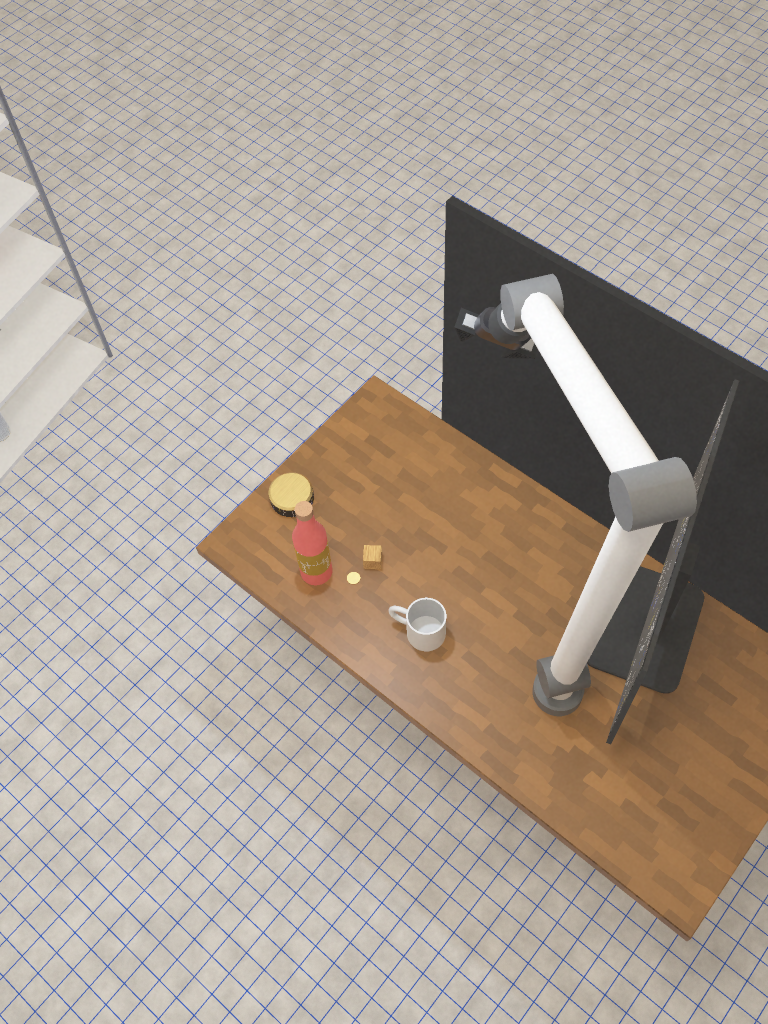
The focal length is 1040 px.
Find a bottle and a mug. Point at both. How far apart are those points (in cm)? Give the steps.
Bottle: at (311, 546), depth ~ 179.4 cm
Mug: at (423, 623), depth ~ 186.9 cm
Gap across the image ~ 24.2 cm
Depth gap = 186.9 - 179.4 = 7.5 cm
Total distance = sqrt(gap across the image**2 + depth gap**2) = sqrt(24.2**2 + 7.5**2) = 25.3 cm
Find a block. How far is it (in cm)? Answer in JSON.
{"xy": [372, 557], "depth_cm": 190.7}
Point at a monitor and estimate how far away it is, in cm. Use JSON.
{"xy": [639, 600], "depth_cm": 186.9}
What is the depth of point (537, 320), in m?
1.38
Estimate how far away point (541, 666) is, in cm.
170.2
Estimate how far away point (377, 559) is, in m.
1.91
